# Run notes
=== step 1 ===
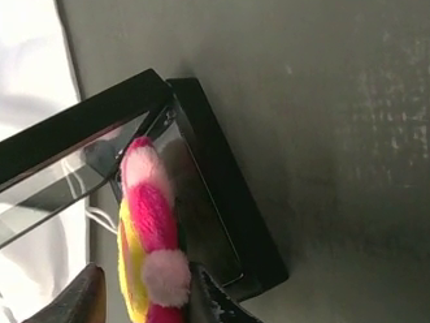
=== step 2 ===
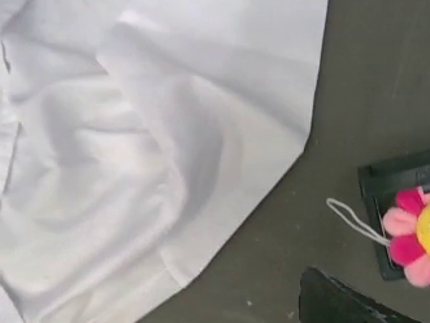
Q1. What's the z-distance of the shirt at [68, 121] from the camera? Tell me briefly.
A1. 16.1 inches.

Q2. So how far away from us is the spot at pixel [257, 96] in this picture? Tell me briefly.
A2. Approximately 14.8 inches.

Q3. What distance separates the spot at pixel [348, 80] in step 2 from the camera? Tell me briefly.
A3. About 14.4 inches.

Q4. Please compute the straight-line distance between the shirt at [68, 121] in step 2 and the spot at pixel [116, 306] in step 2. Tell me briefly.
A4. Roughly 6.0 inches.

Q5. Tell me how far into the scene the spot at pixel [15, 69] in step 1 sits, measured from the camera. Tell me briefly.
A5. Roughly 11.2 inches.

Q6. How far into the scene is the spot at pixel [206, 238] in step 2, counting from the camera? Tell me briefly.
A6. 14.5 inches from the camera.

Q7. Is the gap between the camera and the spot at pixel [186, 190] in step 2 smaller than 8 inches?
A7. No.

